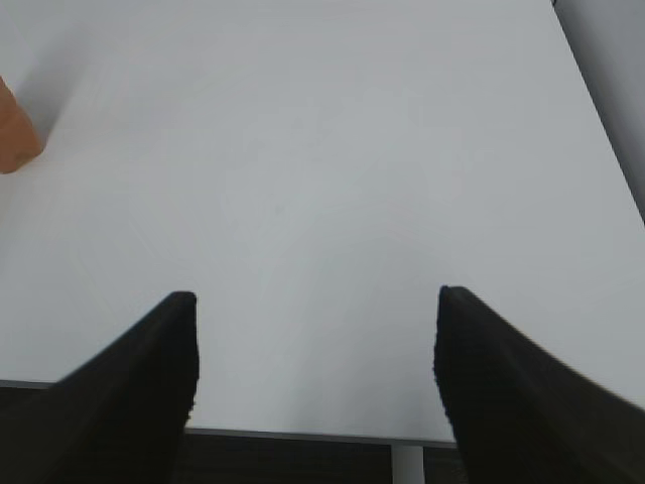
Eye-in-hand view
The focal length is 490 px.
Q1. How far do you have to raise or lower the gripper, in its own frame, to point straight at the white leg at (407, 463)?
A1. Move the gripper 0.223 meters down.

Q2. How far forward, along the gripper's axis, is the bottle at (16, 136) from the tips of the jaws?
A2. 0.294 meters along the approach axis.

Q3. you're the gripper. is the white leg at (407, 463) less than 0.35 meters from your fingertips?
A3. yes

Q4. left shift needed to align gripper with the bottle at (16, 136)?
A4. yes

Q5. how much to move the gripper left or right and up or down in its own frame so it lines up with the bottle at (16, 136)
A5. Go 0.234 meters left and 0.027 meters down.

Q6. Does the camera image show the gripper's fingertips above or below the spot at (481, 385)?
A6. In the camera image, the gripper's fingertips are above the spot at (481, 385).

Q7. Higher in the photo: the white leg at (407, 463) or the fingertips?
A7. In the photo, the fingertips appear higher than the white leg at (407, 463).

